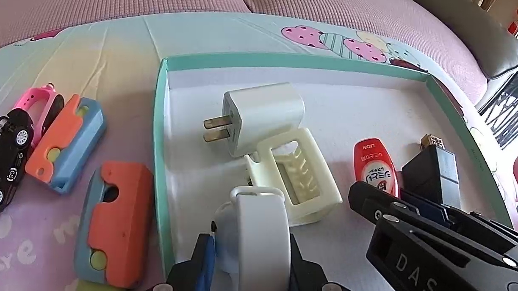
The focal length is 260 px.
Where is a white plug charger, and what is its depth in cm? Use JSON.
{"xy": [255, 114], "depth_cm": 13.8}
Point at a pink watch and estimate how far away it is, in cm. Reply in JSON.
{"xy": [45, 93], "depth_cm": 16.2}
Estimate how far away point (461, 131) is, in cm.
20.5
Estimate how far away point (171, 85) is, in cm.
18.7
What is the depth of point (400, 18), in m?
0.423
